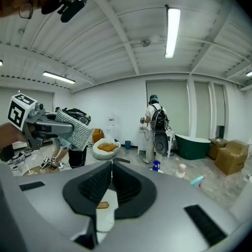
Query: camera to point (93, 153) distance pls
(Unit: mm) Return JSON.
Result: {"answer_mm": 2115}
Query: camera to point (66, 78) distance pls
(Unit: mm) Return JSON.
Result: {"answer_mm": 1803}
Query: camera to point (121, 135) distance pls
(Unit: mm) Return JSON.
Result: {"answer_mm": 3014}
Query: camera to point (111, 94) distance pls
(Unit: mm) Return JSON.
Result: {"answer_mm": 2961}
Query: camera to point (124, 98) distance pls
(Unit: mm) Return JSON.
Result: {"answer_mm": 2847}
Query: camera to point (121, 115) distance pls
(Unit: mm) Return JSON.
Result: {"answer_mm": 2942}
